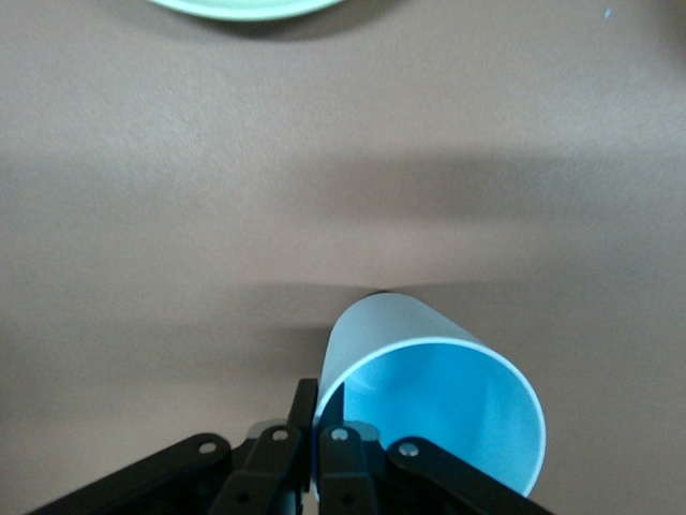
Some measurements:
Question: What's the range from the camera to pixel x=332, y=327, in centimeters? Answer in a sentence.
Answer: The camera sees pixel x=332, y=327 at a depth of 21.4 cm.

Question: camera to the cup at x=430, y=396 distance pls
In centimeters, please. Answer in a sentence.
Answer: The camera sees the cup at x=430, y=396 at a depth of 19.5 cm.

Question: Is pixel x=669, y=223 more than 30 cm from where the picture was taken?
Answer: No.

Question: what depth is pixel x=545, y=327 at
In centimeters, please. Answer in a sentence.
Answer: The camera is separated from pixel x=545, y=327 by 21.4 cm.

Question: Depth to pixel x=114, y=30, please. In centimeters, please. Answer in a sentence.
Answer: The depth of pixel x=114, y=30 is 18.0 cm.

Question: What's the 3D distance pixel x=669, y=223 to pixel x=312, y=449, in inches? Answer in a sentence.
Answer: The Euclidean distance from pixel x=669, y=223 to pixel x=312, y=449 measures 7.8 in.

